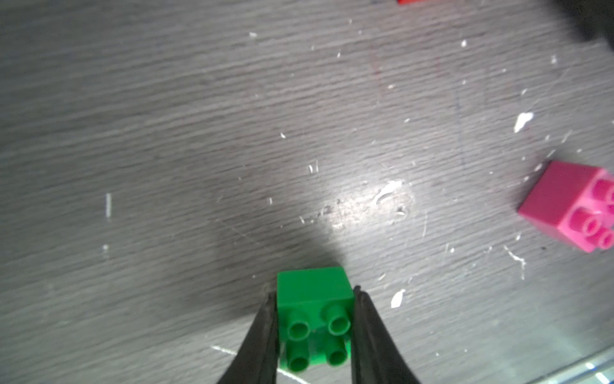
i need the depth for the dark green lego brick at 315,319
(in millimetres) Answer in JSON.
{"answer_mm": 83}
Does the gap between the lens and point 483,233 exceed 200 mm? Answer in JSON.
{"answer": false}
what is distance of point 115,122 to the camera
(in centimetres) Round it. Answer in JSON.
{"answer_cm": 7}
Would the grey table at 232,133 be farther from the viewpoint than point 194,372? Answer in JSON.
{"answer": false}
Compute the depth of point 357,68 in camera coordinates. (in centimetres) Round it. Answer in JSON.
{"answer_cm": 8}
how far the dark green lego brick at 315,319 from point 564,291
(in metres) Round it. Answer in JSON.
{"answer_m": 0.17}
